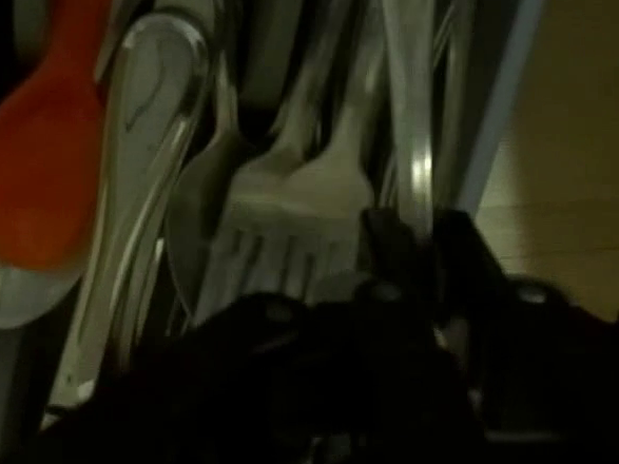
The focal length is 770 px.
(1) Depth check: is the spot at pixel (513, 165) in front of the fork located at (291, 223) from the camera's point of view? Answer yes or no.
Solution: No
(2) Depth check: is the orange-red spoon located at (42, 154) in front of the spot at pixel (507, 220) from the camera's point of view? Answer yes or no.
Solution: Yes
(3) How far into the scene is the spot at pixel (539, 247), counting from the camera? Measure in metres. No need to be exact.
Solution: 0.27 metres
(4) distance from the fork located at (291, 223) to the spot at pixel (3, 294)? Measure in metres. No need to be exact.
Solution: 0.08 metres
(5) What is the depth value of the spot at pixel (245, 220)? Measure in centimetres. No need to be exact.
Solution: 22 centimetres
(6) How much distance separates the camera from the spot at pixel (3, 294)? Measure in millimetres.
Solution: 211 millimetres
